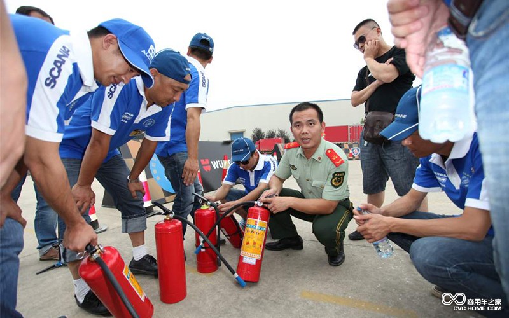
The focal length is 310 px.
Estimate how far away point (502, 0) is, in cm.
53.3
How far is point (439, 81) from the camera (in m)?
0.611
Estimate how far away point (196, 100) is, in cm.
189.2
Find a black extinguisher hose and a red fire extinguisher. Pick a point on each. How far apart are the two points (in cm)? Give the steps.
Black extinguisher hose: at (205, 239), depth ≈ 147.4 cm
Red fire extinguisher: at (170, 260), depth ≈ 136.4 cm
Difference in the image plane ≈ 15.0 cm
Depth difference = 147.4 - 136.4 = 11.0 cm
Distance = √(difference in the image plane² + depth difference²) = √(15.0² + 11.0²) = 18.6 cm
